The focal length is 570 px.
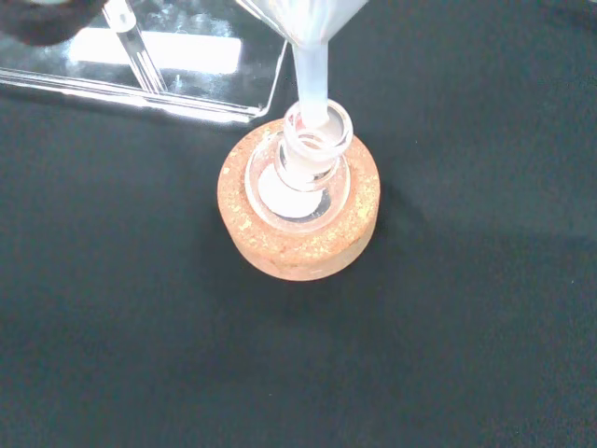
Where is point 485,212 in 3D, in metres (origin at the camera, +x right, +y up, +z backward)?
(0.096, 0.007, -0.298)

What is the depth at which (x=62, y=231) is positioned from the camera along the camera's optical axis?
0.998ft

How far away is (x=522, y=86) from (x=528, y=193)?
2.67 inches

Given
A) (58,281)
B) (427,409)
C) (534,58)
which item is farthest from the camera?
(534,58)

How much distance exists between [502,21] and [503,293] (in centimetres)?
16.9

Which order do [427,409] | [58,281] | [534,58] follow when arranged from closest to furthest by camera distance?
[427,409]
[58,281]
[534,58]

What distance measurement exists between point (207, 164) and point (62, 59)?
11.8 centimetres

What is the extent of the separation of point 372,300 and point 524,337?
0.073 m

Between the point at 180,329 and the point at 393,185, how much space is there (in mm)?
133

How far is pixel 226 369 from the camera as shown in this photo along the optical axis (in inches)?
10.75

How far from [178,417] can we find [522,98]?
0.249 meters

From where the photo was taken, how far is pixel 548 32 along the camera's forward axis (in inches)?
13.38

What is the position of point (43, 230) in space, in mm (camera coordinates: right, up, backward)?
(-137, -3, -305)

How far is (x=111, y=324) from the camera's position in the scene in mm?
284

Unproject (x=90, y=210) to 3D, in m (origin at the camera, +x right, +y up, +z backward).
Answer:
(-0.113, 0.008, -0.308)

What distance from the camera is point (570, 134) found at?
313 millimetres

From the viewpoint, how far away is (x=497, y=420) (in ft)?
0.850

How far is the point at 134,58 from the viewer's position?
345 millimetres

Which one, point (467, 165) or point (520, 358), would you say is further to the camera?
point (467, 165)

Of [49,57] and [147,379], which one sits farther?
[49,57]

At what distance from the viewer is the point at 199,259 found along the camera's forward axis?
0.295 meters

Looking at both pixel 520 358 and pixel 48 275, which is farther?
pixel 48 275

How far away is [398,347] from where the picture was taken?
273 millimetres
